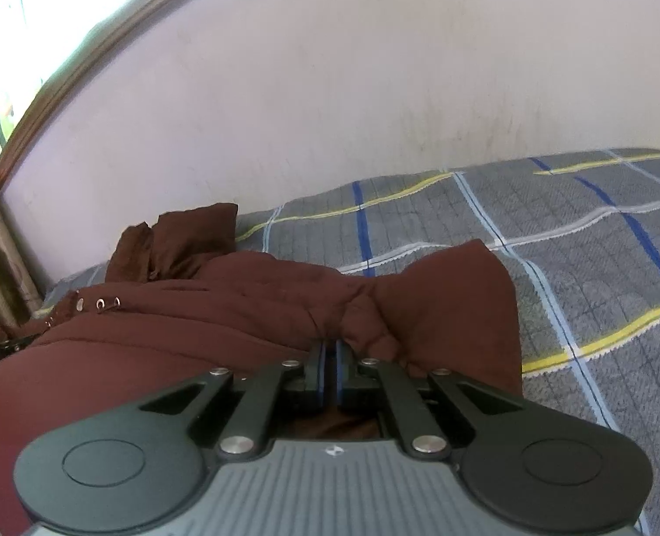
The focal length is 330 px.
the grey bedsheet at <578, 242> depth (centimeters): 18
greater camera distance (the spot at pixel <291, 92>, the spot at pixel <284, 309>): spot at pixel <291, 92>
less depth (the spot at pixel <332, 101> vs the spot at pixel <522, 254>): spot at pixel <522, 254>
the spot at pixel <399, 106> distance from lens (centimeters): 34
the spot at pixel <498, 141> distance from viewpoint (centimeters): 34
